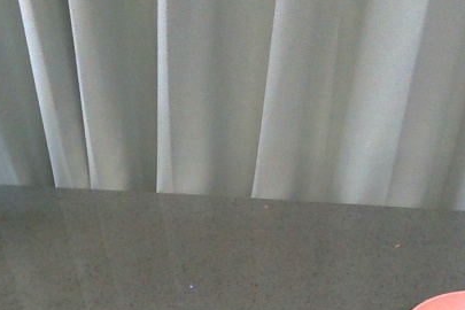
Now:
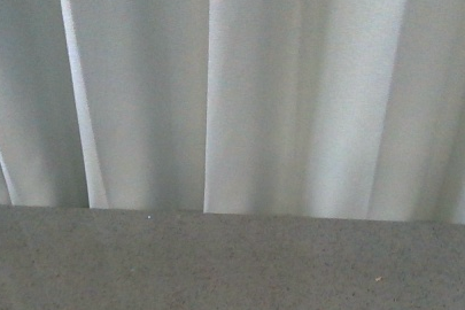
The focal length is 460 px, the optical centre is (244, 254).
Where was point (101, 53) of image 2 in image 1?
[184, 66]
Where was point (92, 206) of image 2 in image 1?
[159, 191]
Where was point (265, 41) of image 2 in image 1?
[312, 61]
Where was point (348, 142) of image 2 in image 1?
[373, 141]
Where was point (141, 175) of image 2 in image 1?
[203, 165]
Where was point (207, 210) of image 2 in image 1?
[255, 196]
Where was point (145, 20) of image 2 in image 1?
[219, 42]
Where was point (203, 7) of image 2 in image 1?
[265, 33]
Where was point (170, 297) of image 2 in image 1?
[236, 255]
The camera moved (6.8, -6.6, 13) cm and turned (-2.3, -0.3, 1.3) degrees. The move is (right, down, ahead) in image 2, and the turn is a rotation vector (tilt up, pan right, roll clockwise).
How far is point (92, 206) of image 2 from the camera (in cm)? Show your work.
In image 1: (159, 191)
Lens distortion: small
Corrected for the turn = (159, 191) rotated by (2.3, 0.3, -1.3) degrees = (159, 174)
Parallax in x = 159 − 92 = 67 px
Pixels from centre = 159 − 244 = -85 px
Depth = (focal length × move right − pixels from centre × move ahead) / parallax = (460 × 6.8 − (-85) × 13) / 67 = (3128 − (-1105)) / 67 = 4233 / 67 = 63.2 cm
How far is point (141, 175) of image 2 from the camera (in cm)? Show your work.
In image 1: (203, 165)
Lens distortion: small
Corrected for the turn = (203, 165) rotated by (2.3, 0.3, -1.3) degrees = (203, 147)
Parallax in x = 203 − 141 = 62 px
Pixels from centre = 203 − 244 = -41 px
Depth = (focal length × move right − pixels from centre × move ahead) / parallax = (460 × 6.8 − (-41) × 13) / 62 = (3128 − (-533)) / 62 = 3661 / 62 = 59.0 cm
